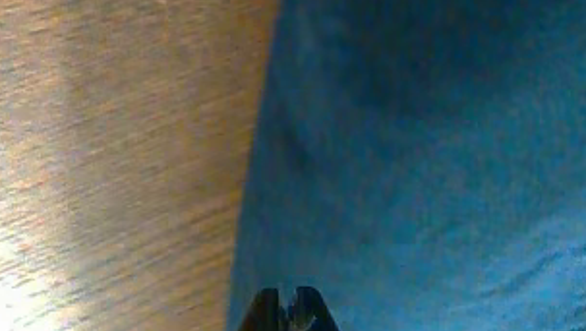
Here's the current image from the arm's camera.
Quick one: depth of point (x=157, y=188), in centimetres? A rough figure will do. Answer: Roughly 18 centimetres from the viewpoint.
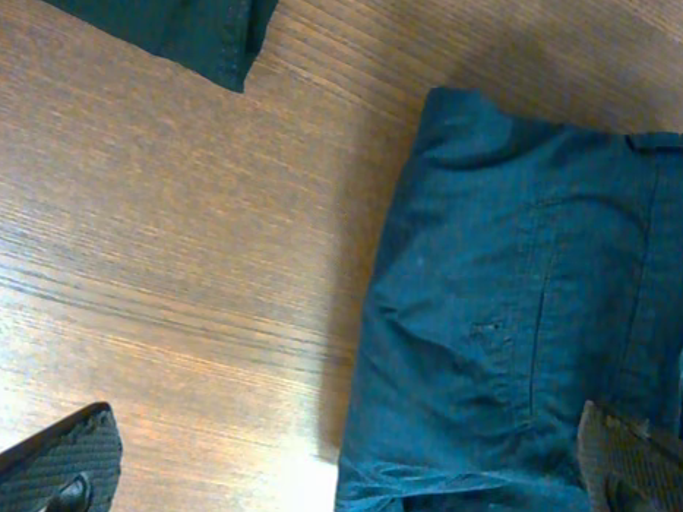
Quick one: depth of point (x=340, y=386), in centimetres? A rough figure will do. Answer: Roughly 32 centimetres from the viewpoint.
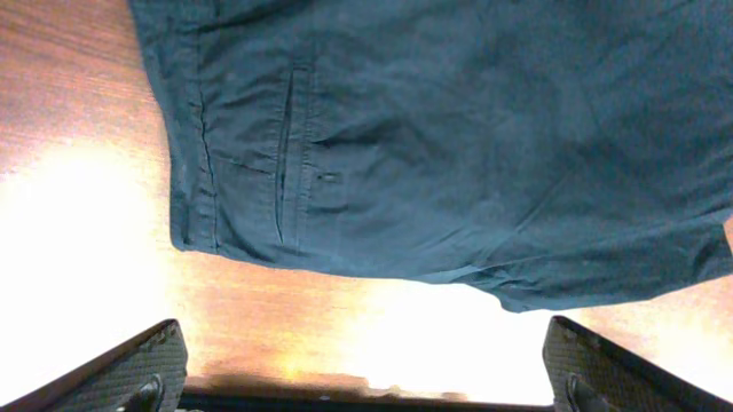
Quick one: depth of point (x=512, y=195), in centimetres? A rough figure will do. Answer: Roughly 31 centimetres from the viewpoint.
